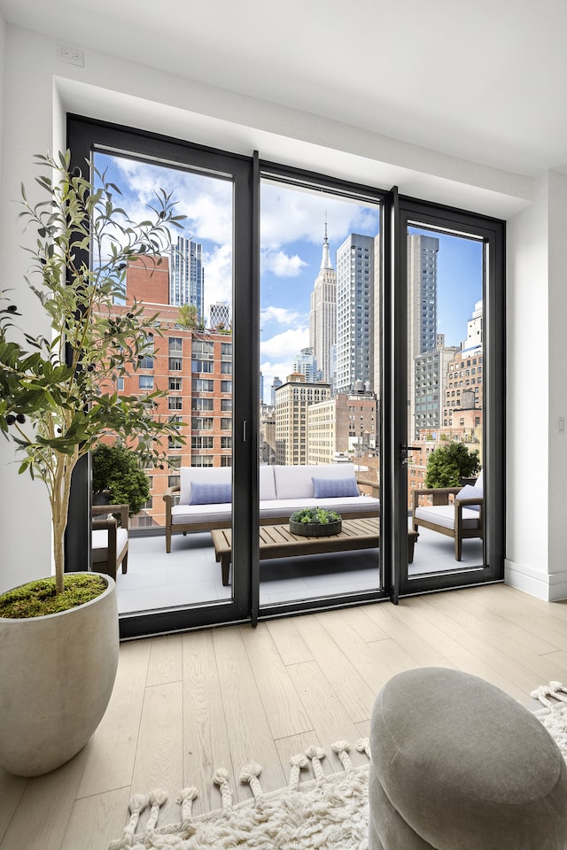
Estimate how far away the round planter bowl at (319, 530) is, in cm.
279.7
